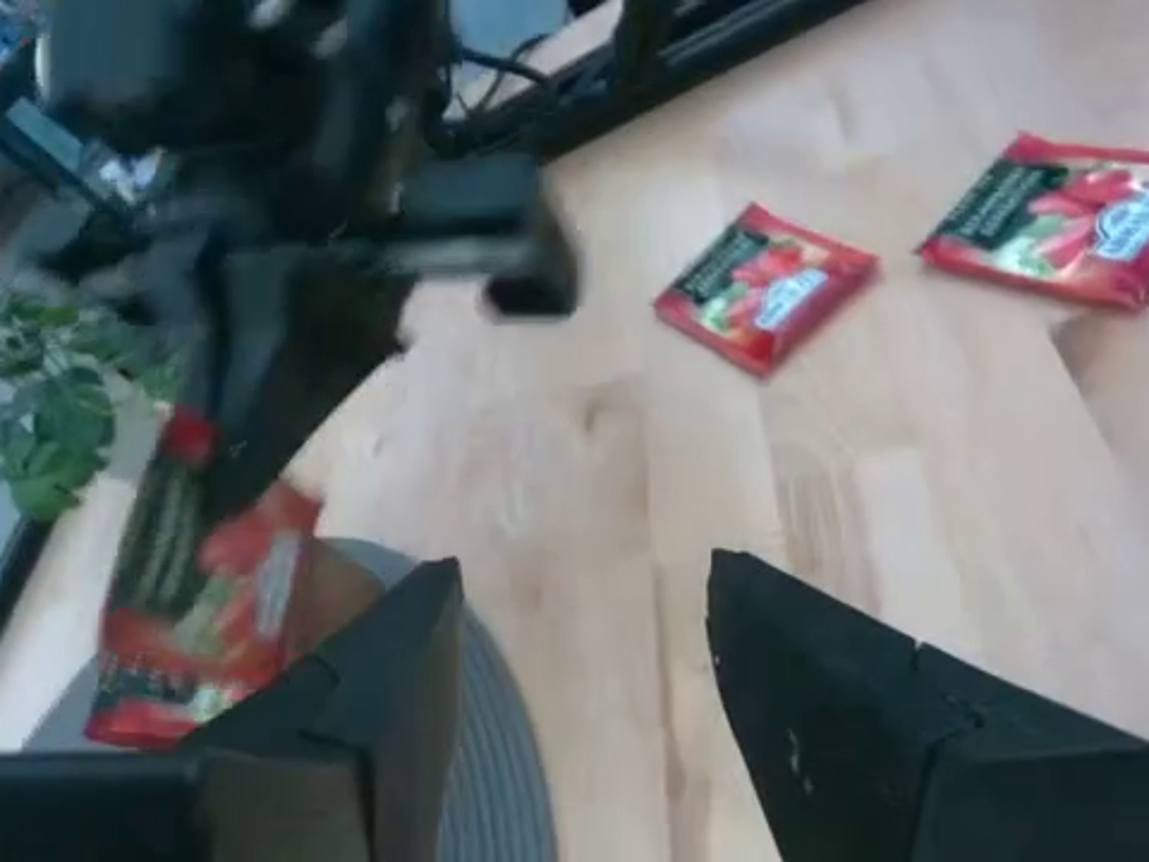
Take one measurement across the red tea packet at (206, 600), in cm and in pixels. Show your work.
Physical span ≈ 5.0 cm
Opposite edges: (116, 576), (287, 622)
Apparent span = sqrt((287 - 116)^2 + (622 - 576)^2) = 177 px
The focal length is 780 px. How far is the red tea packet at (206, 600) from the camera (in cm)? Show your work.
Distance = focal length * physical span / apparent span = 780 * 5.0 / 177 = 22.0 cm
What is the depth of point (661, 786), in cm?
23.3
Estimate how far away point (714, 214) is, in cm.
37.5
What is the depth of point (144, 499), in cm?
20.8
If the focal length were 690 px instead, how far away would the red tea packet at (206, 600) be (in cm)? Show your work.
Distance = focal length * physical span / apparent span = 690 * 5.0 / 177 = 19.5 cm
